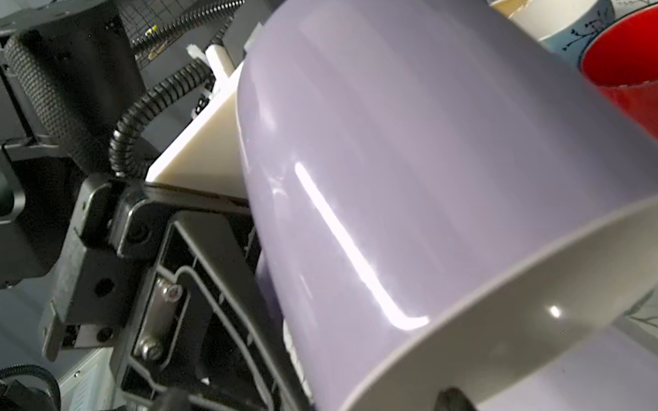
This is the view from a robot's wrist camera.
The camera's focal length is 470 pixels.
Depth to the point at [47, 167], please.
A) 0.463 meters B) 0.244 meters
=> B
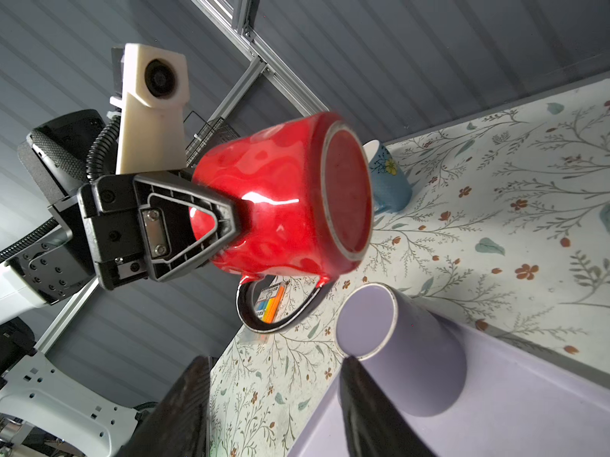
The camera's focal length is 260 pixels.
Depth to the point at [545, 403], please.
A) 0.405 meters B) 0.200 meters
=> B
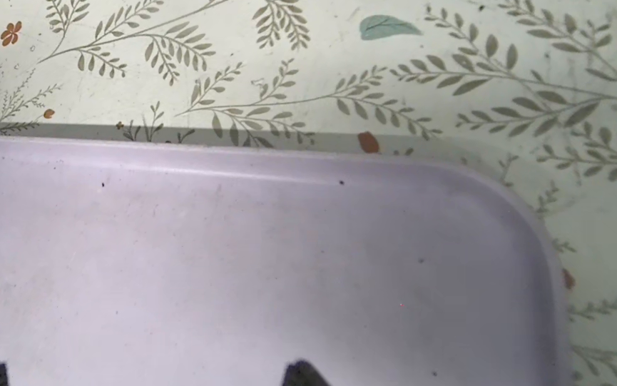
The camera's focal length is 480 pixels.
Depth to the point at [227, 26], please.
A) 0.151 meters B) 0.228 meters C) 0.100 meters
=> B
